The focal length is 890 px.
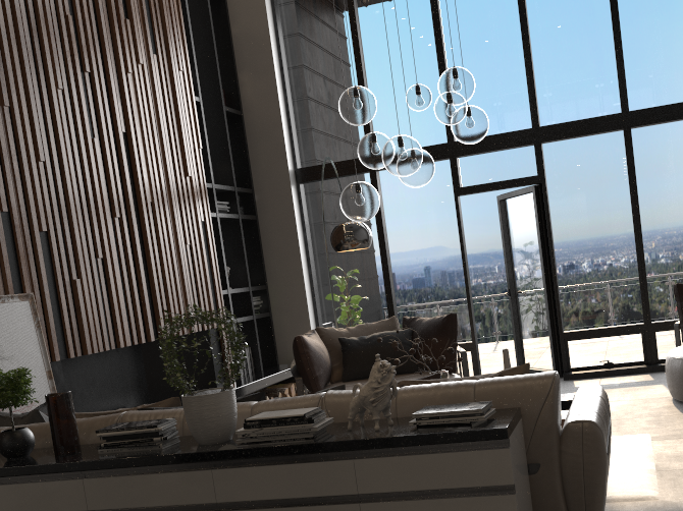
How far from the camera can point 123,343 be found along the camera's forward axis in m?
6.57

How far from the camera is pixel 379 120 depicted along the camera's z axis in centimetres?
952

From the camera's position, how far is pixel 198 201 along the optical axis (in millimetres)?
8044

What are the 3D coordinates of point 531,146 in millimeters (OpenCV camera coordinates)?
(1907, -1087, 9042)

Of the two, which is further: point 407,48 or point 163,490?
point 407,48

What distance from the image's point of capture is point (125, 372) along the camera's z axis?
735 centimetres

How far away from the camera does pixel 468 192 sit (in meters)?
9.14

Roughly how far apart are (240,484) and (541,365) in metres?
6.48

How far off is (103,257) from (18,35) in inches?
60.9

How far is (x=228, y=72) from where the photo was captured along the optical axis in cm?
970

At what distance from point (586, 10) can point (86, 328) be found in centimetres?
572

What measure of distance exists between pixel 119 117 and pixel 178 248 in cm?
117

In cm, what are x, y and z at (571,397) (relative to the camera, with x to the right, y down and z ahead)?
(145, 89, 552)

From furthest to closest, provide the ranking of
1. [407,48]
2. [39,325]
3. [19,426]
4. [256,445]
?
[407,48]
[39,325]
[19,426]
[256,445]

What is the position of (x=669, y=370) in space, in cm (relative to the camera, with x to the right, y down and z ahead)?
(254, 88, 677)

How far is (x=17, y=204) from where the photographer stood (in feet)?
18.7

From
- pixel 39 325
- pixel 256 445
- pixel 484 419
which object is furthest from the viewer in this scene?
pixel 39 325

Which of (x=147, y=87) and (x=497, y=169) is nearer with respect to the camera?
(x=147, y=87)

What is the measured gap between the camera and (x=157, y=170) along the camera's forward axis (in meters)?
7.45

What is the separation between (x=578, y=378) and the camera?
8.68 meters

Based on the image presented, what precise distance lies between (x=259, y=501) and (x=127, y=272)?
12.4 ft

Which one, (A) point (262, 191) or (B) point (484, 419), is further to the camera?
(A) point (262, 191)

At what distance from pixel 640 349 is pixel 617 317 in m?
0.40
